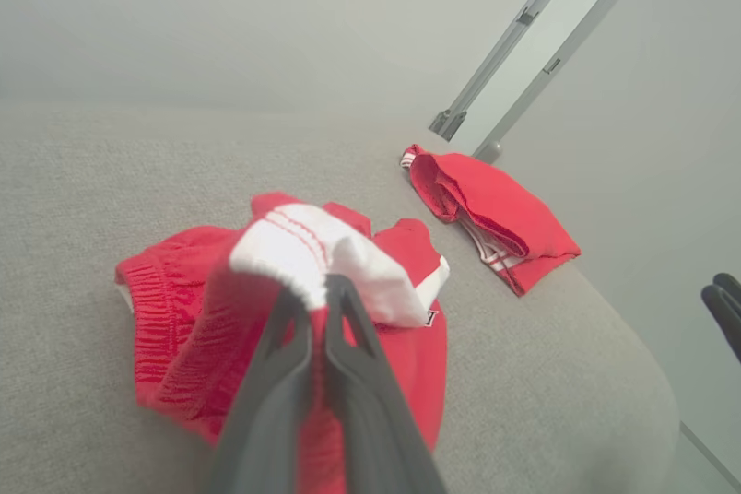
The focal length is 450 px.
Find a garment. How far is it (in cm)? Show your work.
Pixel: (472, 195)
Endpoints: (433, 155), (551, 270)
Span in pixels = sqrt((551 - 433)^2 + (270 - 155)^2) = 165 px
Real span: about 18.3 cm
Distance from the camera = focal length * real span / span in pixels = 450 * 18.3 / 165 = 49.9 cm
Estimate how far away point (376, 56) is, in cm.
87.4
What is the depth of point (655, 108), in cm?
83.3
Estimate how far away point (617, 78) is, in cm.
88.3
